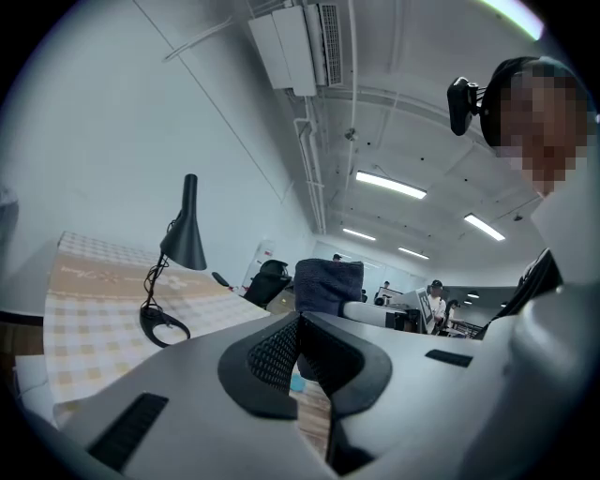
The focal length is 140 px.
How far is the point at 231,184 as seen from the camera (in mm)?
1511

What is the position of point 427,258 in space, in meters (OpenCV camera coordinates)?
(5.270, 0.724, 4.652)

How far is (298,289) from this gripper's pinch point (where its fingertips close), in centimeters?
5.0

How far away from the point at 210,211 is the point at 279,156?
5.065ft

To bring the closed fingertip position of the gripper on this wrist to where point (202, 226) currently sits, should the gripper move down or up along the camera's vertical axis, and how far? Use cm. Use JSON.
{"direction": "up", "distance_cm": 20.6}

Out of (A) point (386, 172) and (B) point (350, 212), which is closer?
(A) point (386, 172)

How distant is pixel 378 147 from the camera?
2.243 metres

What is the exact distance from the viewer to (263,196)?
2.206 meters

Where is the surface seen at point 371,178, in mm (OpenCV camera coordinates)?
(1203, -1035, 2091)

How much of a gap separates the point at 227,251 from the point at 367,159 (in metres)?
3.241

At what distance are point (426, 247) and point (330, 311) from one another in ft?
22.622

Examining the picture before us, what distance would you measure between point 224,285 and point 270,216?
1.662m

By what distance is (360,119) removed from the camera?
6.067 ft

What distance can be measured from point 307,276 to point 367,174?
8.151 ft

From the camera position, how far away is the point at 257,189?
1.999m

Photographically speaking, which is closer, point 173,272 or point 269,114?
point 173,272

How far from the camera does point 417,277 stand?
4906mm

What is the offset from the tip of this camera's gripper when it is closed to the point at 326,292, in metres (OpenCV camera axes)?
(0.024, 0.007, 0.050)

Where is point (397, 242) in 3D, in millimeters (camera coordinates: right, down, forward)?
(4218, 67, 5340)

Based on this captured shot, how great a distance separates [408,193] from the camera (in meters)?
1.982

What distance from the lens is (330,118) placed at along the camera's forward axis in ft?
6.672

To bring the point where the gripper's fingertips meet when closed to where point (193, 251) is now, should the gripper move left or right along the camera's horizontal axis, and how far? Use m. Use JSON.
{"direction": "left", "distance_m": 0.300}

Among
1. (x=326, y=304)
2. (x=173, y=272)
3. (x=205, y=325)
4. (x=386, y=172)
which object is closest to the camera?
(x=326, y=304)

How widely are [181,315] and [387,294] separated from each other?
240.0 cm

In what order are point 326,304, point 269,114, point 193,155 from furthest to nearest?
point 269,114
point 193,155
point 326,304

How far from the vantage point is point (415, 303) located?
0.169 m

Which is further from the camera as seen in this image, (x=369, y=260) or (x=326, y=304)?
(x=369, y=260)
